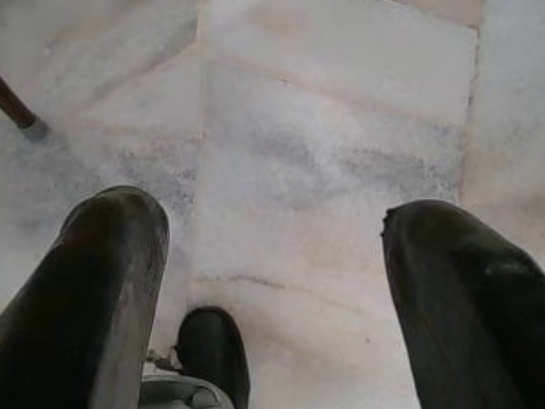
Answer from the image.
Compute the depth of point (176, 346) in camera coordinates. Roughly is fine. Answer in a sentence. From the viewpoint of this photo, point (176, 346) is 646 millimeters away.
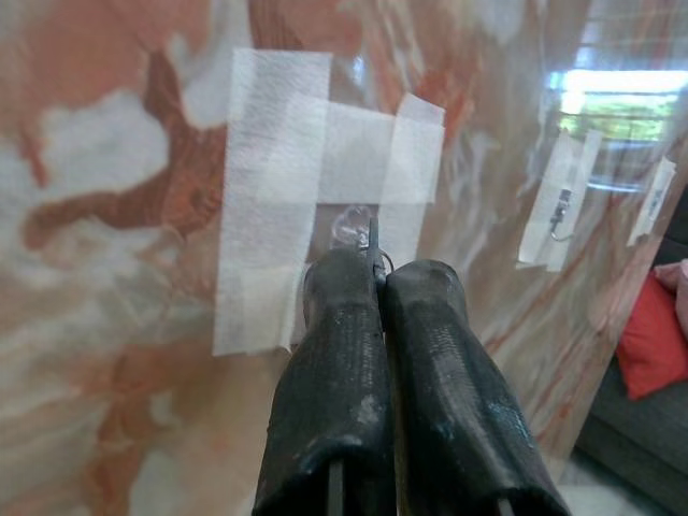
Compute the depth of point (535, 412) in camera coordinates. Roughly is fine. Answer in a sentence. From the viewpoint of this photo, point (535, 412) is 470 millimeters away.
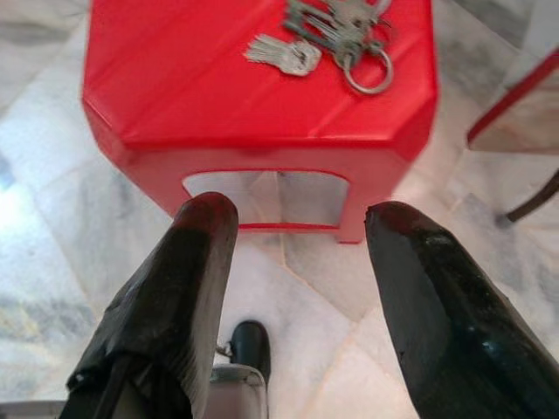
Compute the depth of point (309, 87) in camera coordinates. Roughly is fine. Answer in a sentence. From the viewpoint of this photo, point (309, 87) is 247 millimeters away.
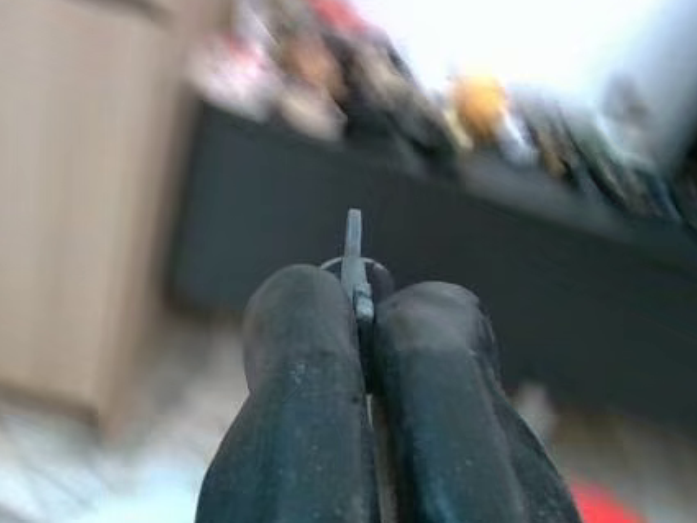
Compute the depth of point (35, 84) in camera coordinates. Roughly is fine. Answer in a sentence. From the viewpoint of this photo, point (35, 84) is 794 millimeters away.
